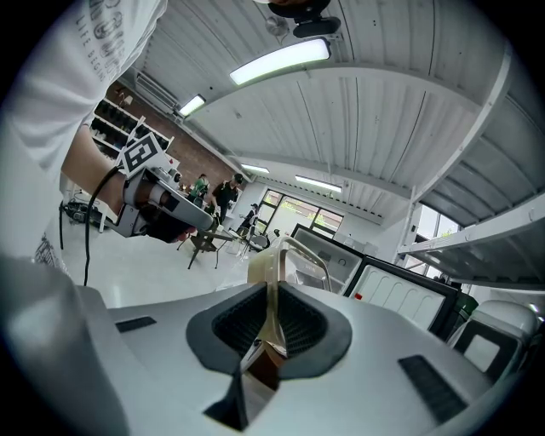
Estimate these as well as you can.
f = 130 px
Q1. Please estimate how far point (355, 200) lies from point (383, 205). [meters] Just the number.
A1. 0.829

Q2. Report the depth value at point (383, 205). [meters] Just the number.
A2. 2.772

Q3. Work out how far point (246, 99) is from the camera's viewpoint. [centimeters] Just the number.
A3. 180.0

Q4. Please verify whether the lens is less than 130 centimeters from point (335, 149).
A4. no

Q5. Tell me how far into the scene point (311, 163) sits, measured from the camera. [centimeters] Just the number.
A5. 279.7

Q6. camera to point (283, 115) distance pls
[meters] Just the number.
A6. 1.883

